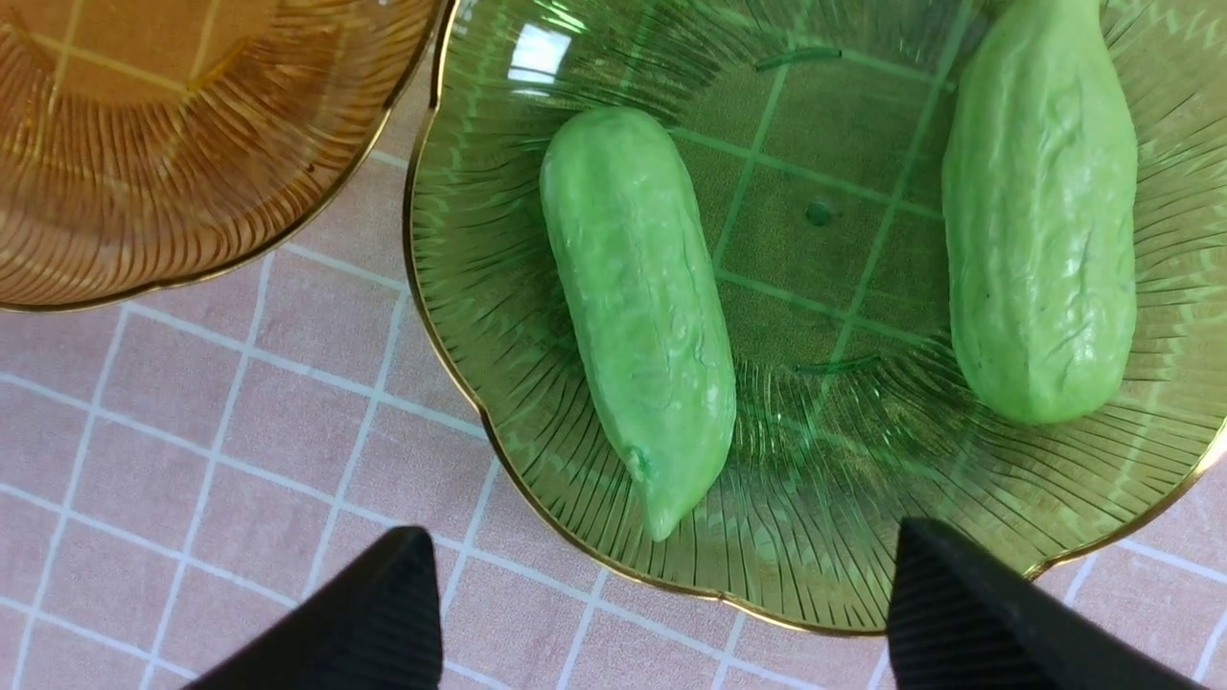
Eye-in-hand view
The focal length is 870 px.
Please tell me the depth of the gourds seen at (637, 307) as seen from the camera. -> Depth: 24.8 cm.
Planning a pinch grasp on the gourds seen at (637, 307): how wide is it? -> Maybe 4.4 cm.
